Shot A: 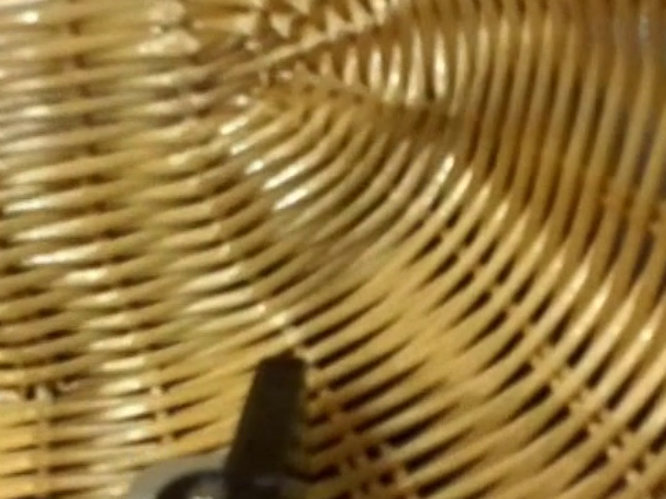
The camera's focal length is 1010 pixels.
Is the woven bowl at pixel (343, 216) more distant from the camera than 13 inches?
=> Nope
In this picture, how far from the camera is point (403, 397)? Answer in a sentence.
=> I'd estimate 6.3 inches.
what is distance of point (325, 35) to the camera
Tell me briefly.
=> 6.8 inches.
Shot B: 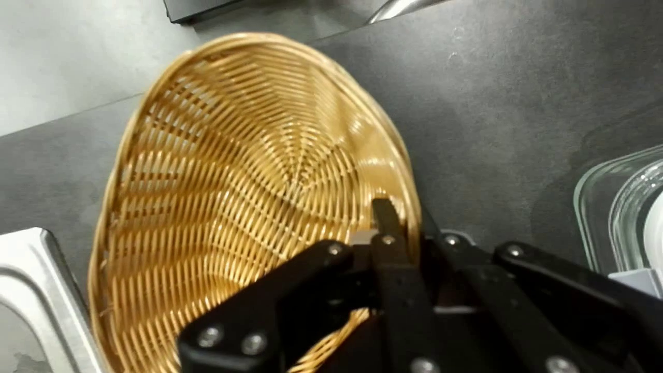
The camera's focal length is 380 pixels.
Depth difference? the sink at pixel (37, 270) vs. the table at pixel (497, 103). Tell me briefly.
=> 1.5 inches, approximately.
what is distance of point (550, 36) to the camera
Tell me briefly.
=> Approximately 8.2 inches.
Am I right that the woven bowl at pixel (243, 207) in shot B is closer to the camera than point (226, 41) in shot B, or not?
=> Nope
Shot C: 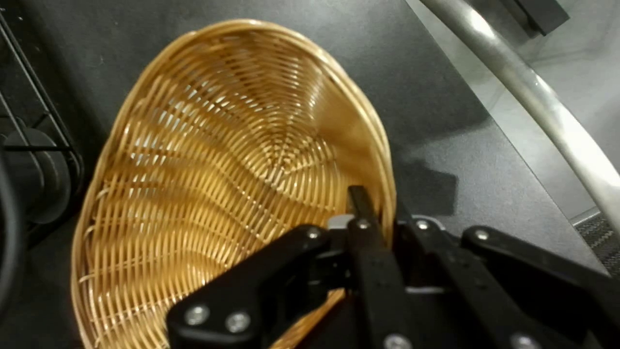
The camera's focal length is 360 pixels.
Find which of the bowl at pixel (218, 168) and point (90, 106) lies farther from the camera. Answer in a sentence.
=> That would be point (90, 106).
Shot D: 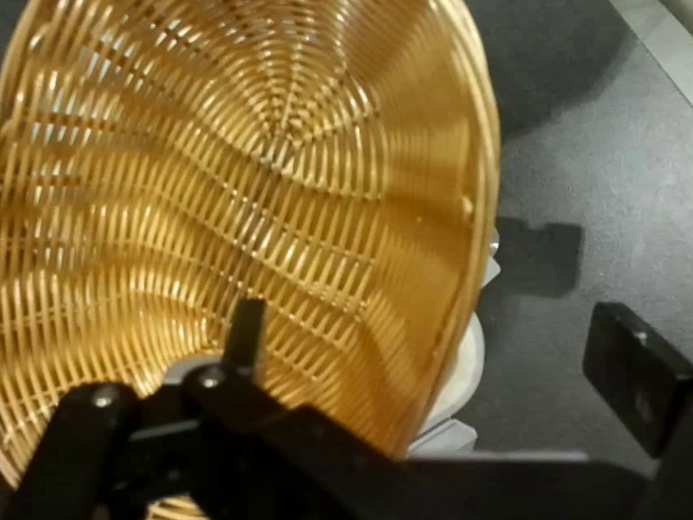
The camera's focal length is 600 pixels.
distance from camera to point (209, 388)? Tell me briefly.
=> About 4.3 inches.
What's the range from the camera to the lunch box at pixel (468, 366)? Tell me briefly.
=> Depth: 8.4 inches.
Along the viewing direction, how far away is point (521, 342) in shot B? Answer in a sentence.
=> Point (521, 342) in shot B sits about 3.0 inches away.
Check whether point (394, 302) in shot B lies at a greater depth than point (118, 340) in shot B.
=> Nope
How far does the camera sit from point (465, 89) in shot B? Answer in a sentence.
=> I'd estimate 8.5 inches.
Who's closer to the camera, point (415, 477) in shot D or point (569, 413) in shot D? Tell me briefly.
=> Going with point (415, 477) in shot D.
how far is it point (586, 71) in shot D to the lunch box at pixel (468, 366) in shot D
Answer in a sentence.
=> That's roughly 5.1 inches.
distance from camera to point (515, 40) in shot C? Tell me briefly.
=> Looks like 38.4 inches.
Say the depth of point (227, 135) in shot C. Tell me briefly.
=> Looks like 8.7 inches.
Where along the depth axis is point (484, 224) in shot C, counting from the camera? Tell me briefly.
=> Approximately 9.7 inches.
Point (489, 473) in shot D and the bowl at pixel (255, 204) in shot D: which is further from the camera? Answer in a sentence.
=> I'd go with the bowl at pixel (255, 204) in shot D.
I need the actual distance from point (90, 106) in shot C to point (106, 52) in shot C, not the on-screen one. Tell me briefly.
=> Estimated: 2.1 inches.
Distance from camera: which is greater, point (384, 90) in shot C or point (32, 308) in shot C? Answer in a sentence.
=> Point (32, 308) in shot C sits farther back.
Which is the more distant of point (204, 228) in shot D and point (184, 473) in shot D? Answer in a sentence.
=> Point (204, 228) in shot D lies farther out.
